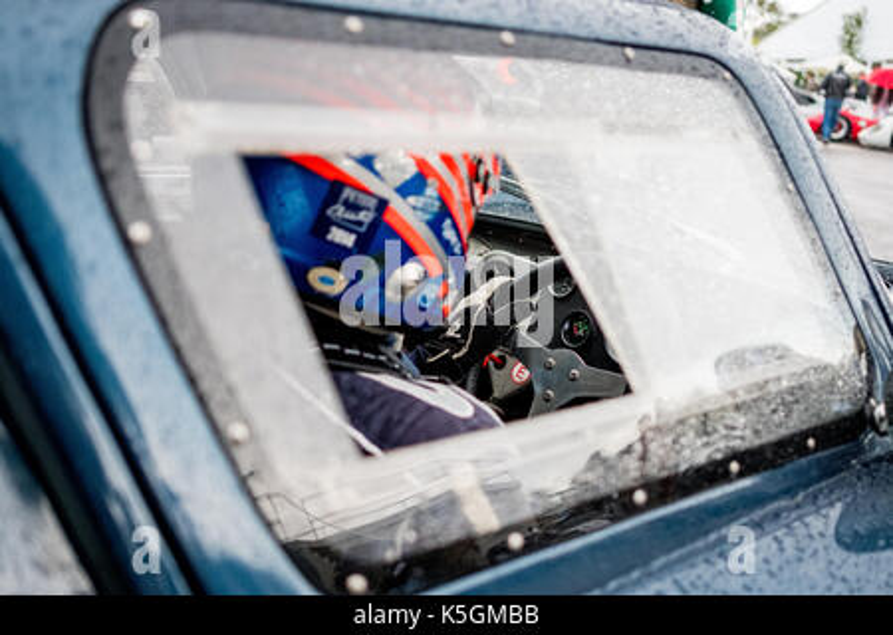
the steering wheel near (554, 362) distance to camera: 1.672 metres
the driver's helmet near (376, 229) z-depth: 1.156 metres
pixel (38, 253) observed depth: 0.900 metres
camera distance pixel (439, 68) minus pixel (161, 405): 0.139 metres
